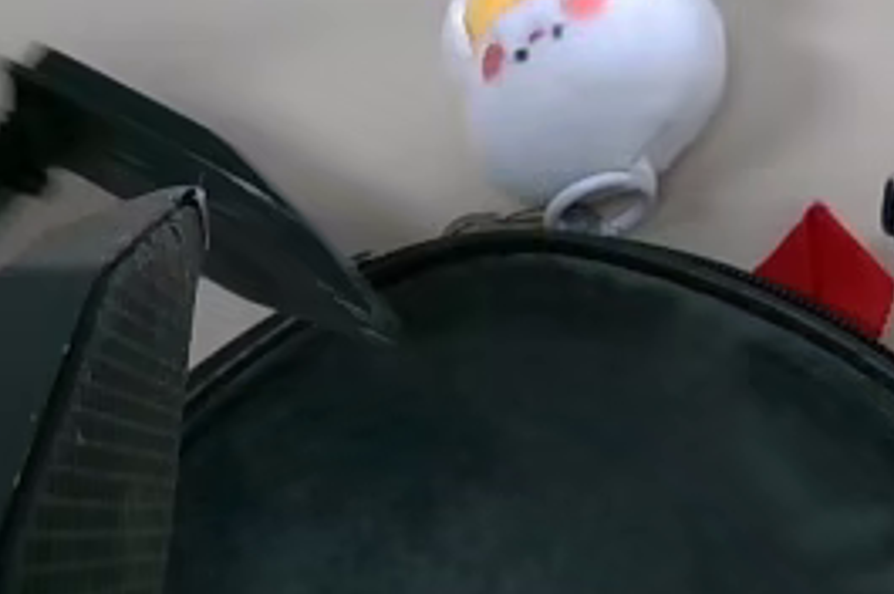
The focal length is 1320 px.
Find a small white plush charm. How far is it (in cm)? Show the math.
Pixel: (585, 38)
Endpoints: (470, 118), (717, 10)
Apparent span = √((717 - 470)² + (118 - 10)²) = 270 px
Actual span ≈ 5.4 cm
Depth = focal length × actual span / apparent span = 1320 × 5.4 / 270 = 26.4 cm
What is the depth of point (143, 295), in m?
0.087
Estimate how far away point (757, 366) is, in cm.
21.3
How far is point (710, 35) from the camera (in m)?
0.260
